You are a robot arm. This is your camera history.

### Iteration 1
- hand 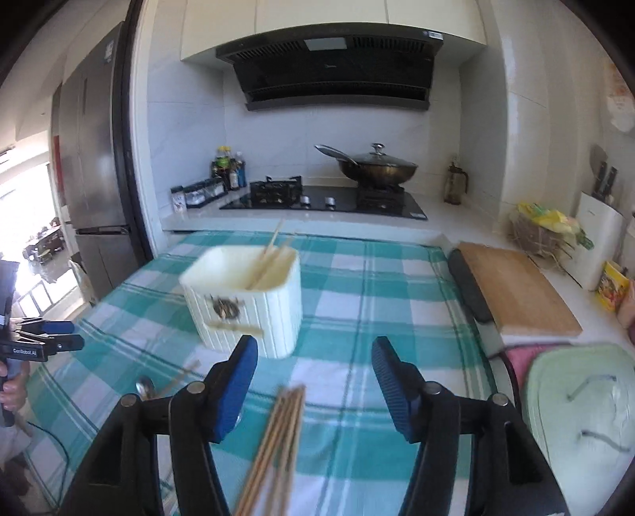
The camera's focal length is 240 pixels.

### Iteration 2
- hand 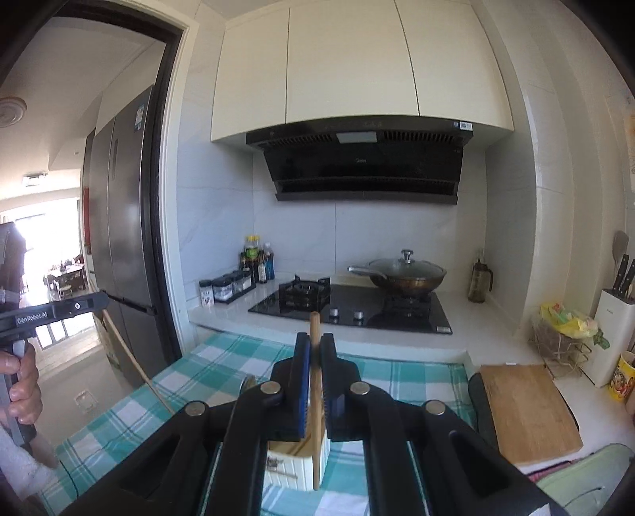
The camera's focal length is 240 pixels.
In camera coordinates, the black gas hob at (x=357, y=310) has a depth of 909 mm.
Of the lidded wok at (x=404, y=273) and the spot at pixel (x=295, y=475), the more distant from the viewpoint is the lidded wok at (x=404, y=273).
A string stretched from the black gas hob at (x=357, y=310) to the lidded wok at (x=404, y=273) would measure 229 mm.
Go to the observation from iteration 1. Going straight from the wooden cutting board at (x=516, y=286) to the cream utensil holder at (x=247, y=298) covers 474 mm.
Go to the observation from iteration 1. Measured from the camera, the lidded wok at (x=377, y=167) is 747 mm away.
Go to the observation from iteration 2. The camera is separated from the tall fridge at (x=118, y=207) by 881 mm.
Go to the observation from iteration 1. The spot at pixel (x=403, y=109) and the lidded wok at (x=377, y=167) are 516 mm apart.
